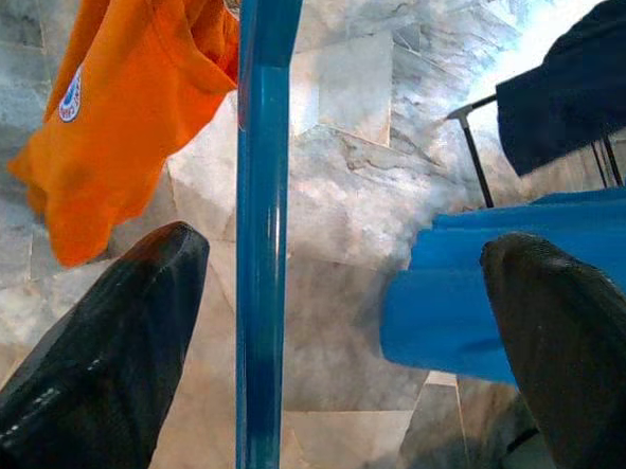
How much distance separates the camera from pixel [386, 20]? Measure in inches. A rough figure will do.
That's 44 inches.
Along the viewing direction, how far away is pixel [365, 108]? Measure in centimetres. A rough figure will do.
It's 104 centimetres away.
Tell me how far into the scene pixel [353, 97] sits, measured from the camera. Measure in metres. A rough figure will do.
About 1.02 metres from the camera.
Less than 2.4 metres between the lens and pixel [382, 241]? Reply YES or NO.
YES
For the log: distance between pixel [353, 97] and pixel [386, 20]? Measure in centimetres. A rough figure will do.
approx 27 centimetres
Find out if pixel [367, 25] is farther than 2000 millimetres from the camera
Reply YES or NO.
NO
